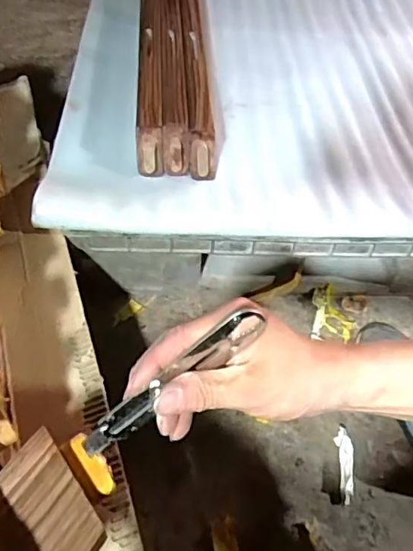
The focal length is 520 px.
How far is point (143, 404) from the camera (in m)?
0.328
